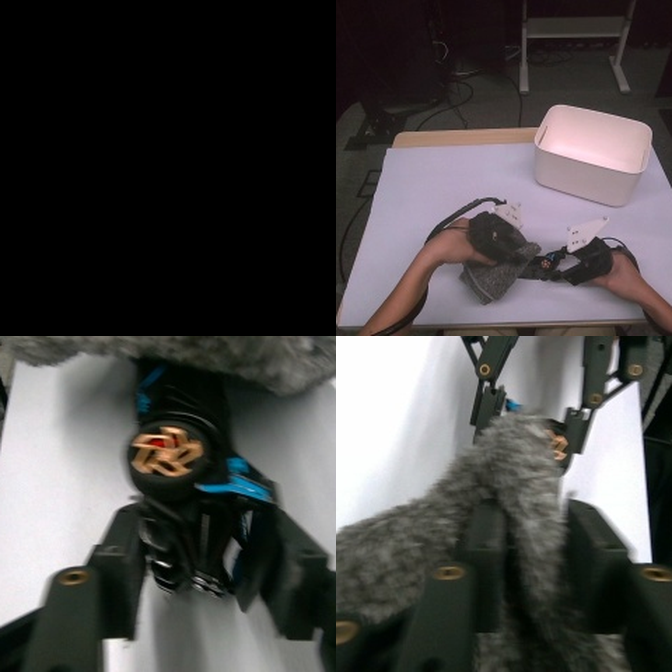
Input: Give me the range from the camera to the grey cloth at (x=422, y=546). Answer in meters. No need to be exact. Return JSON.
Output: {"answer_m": 0.11}
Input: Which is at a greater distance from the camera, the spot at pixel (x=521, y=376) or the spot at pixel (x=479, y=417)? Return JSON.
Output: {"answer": "spot at pixel (x=521, y=376)"}
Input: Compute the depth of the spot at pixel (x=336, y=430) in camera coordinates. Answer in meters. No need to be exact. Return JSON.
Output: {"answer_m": 0.19}
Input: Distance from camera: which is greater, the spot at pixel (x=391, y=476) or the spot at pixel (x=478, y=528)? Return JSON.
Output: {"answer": "spot at pixel (x=391, y=476)"}
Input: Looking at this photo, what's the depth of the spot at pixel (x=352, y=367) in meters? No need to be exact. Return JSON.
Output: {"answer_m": 0.21}
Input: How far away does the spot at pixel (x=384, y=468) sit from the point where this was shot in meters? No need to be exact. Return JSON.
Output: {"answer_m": 0.19}
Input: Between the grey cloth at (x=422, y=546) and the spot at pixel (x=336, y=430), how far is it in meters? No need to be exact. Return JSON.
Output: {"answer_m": 0.13}
